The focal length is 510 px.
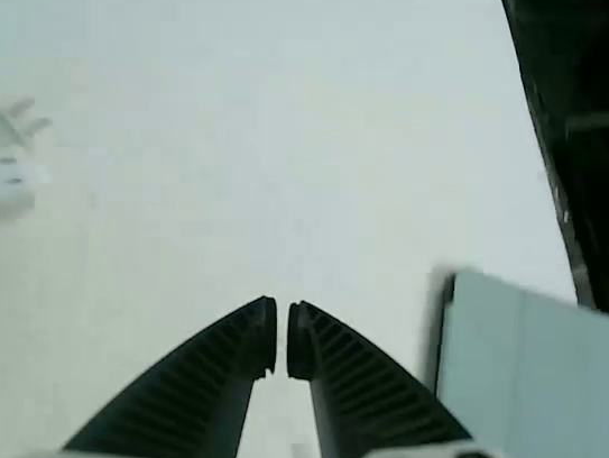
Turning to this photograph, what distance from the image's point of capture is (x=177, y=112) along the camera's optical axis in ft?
1.107

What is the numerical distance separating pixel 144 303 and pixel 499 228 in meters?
0.269

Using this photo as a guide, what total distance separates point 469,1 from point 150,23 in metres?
0.263

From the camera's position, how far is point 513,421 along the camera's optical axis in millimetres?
369

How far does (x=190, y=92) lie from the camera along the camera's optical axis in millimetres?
343

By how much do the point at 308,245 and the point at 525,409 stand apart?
0.655ft

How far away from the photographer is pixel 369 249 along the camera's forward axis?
36.1cm

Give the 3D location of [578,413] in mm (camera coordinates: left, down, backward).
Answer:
(-206, 139, -388)

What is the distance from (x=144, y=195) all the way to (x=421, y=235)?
0.197m

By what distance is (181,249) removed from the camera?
322 millimetres

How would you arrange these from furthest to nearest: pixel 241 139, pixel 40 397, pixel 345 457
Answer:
pixel 241 139 > pixel 40 397 > pixel 345 457

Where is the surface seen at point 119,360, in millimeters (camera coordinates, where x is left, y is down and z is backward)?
(109, 78, -300)

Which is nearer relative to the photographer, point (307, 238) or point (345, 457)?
point (345, 457)

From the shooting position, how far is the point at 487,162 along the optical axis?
1.333ft

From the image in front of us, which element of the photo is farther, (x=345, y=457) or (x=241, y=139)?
(x=241, y=139)

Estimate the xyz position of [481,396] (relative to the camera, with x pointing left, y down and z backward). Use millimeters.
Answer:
(-126, 119, -364)

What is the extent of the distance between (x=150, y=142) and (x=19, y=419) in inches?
7.00

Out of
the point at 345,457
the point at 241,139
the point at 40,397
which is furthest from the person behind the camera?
the point at 241,139

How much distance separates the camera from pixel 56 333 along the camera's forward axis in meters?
0.292

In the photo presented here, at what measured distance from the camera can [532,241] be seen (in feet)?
1.332

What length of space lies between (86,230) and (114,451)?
249mm

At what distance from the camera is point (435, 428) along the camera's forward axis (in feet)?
0.286

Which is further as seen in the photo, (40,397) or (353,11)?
(353,11)
